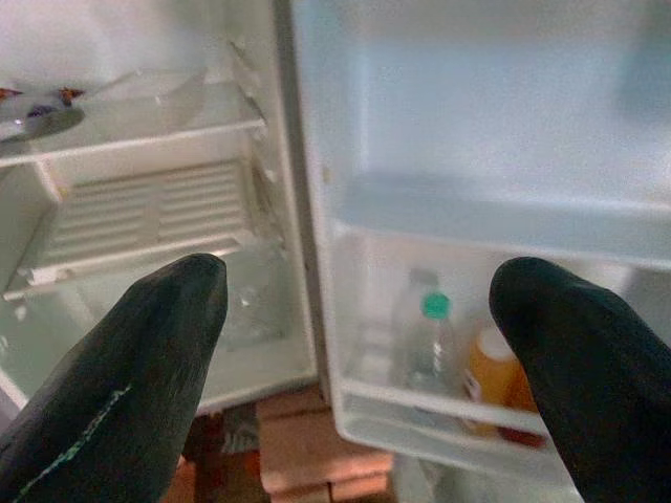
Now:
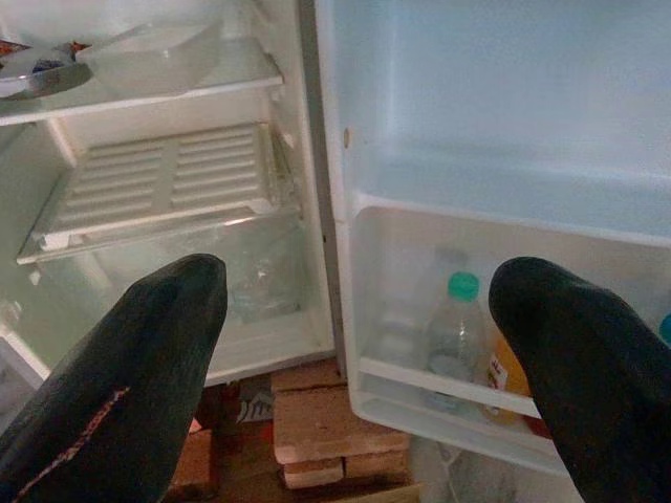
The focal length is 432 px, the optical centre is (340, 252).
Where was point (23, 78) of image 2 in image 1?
[18, 122]
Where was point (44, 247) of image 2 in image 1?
[31, 282]
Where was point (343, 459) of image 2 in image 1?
[329, 483]
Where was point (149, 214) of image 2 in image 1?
[136, 247]
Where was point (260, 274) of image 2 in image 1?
[244, 302]
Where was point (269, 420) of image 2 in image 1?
[255, 450]
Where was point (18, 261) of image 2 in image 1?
[5, 296]
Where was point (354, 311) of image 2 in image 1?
[336, 332]
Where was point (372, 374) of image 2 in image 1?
[355, 394]
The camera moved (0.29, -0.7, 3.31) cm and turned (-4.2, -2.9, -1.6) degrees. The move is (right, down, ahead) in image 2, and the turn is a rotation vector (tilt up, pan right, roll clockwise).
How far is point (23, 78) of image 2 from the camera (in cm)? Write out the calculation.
Match in image 1: (18, 122)
Lens distortion: small
Corrected for the turn = (18, 122) rotated by (4.2, 2.9, 1.6) degrees = (47, 83)
Shift in x = 47 - 23 = 24 px
Pixels from centre = 47 - 340 = -293 px
Depth = (focal length * move right - pixels from centre * move ahead) / shift = (432 * 0.29 - (-293) * 3.31) / 24 = (125.28 - (-969.83)) / 24 = 1095.11 / 24 = 45.6 cm
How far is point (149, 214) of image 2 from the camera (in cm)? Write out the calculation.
Match in image 1: (136, 247)
Lens distortion: small
Corrected for the turn = (136, 247) rotated by (4.2, 2.9, 1.6) degrees = (162, 210)
Shift in x = 162 - 149 = 13 px
Pixels from centre = 162 - 340 = -178 px
Depth = (focal length * move right - pixels from centre * move ahead) / shift = (432 * 0.29 - (-178) * 3.31) / 13 = (125.28 - (-589.18)) / 13 = 714.46 / 13 = 55.0 cm
